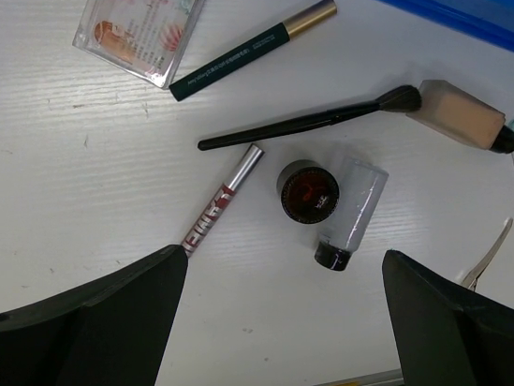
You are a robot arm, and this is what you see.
> Which way should I jog the tool to line it up with the dark green pencil seen at x=250, y=50, left or right? Use a full sentence.
The dark green pencil seen at x=250, y=50 is positioned to the gripper's left.
> Which is nearer the gripper, the brown round pot seen at x=309, y=192 or the beige black-tipped tube seen at x=462, y=117? Use a full sentence.
The jaws are nearer to one of the beige black-tipped tube seen at x=462, y=117 and the brown round pot seen at x=309, y=192, namely the brown round pot.
> How much reach is still needed along the approach axis to get level with the dark green pencil seen at x=250, y=50? No need to be exact. Use a full sentence.
The gripper's remaining advance to be level with the dark green pencil seen at x=250, y=50 is 7in.
> How far ahead of the fingertips is the grey cylinder seen at x=351, y=215, measured along the gripper's pointing direction? No need to be exact. Use a full sentence.
The approach depth from the fingertips to the grey cylinder seen at x=351, y=215 is about 4in.
> Give the along-axis distance from the fingertip plane to the pinkish packet seen at x=142, y=23. No need to be exact. Use a full sentence.
The gripper's remaining advance to be level with the pinkish packet seen at x=142, y=23 is 7in.
> Find the distance between the black brush seen at x=306, y=121 and the camera. No need to be exact. Use a full sentence.
The camera sees the black brush seen at x=306, y=121 at a depth of 11in.
> What lateral offset separates the red gloss tube seen at x=220, y=201 from the gripper's fingertips? No need to be exact. Use a full sentence.
To line the gripper up with the red gloss tube seen at x=220, y=201, it needs to move 2in left.
> How much reach is still needed along the approach axis to get level with the red gloss tube seen at x=220, y=201? No need to be exact. Use a full sentence.
Along the tool axis, the red gloss tube seen at x=220, y=201 sits beyond the tool tip by 4in.
